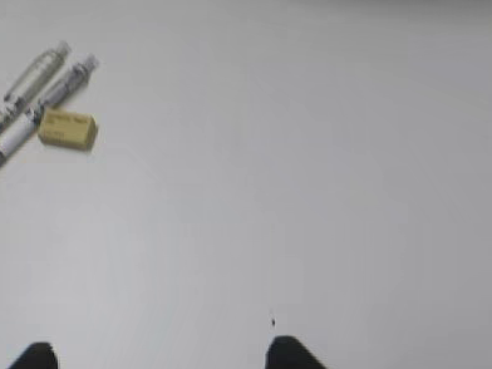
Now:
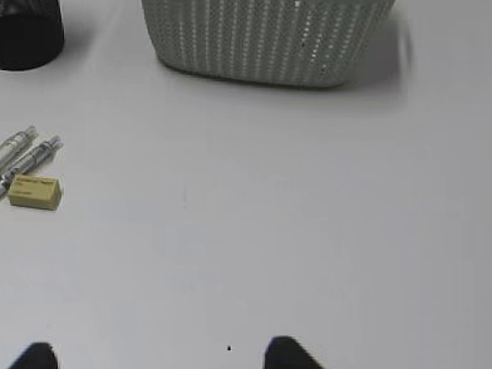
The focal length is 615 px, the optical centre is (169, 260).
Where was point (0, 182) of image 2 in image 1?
[29, 118]
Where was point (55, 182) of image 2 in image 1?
[90, 120]
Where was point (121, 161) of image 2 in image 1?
[162, 88]
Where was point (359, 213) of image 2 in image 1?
[433, 164]
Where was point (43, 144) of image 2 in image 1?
[76, 68]
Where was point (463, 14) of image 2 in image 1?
out of view
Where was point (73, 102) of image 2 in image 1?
[109, 5]
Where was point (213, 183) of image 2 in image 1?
[267, 120]
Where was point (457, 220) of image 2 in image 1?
out of view
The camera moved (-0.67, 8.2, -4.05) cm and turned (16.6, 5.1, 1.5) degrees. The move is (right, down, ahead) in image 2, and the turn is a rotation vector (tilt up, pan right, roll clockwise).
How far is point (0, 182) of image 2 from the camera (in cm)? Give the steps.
Match in image 1: (29, 118)
Lens distortion: small
Without the rotation = (29, 118) rotated by (-16.6, -5.1, -1.5) degrees = (-28, 302)
Disparity in y = 302 − 182 = 120 px
Pixels from centre = 302 − 260 = 42 px
Depth = (focal length × move down − pixels from centre × move ahead) / disparity = (615 × 8.2 − 42 × (-4.05)) / 120 = (5043 − (-170.1)) / 120 = 5213.1 / 120 = 43.4 cm
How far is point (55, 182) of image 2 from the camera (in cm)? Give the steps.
Match in image 1: (90, 120)
Lens distortion: small
Without the rotation = (90, 120) rotated by (-16.6, -5.1, -1.5) degrees = (34, 303)
Disparity in y = 303 − 182 = 121 px
Pixels from centre = 303 − 260 = 43 px
Depth = (focal length × move down − pixels from centre × move ahead) / disparity = (615 × 8.2 − 43 × (-4.05)) / 121 = (5043 − (-174.15)) / 121 = 5217.15 / 121 = 43.1 cm
